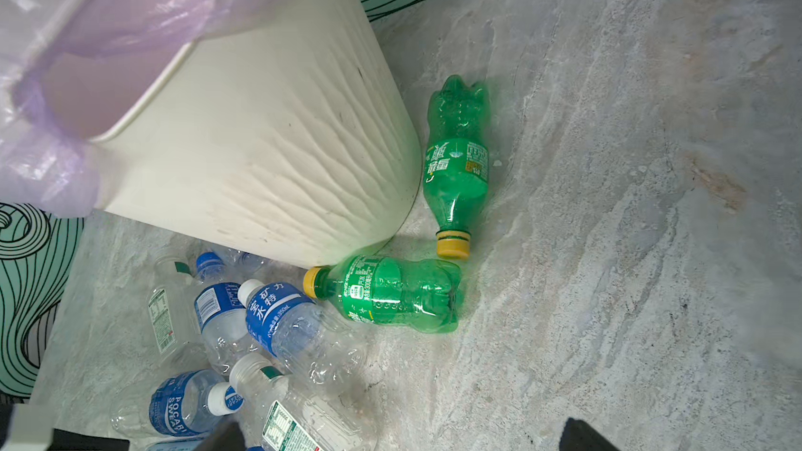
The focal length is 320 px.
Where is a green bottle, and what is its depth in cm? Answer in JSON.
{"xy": [377, 289], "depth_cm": 27.8}
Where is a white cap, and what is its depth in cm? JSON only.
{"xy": [225, 401], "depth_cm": 33.5}
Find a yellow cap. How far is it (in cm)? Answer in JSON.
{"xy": [453, 241], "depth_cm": 28.4}
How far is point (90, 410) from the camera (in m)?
0.481
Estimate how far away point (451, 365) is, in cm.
29.5
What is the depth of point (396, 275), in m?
0.279
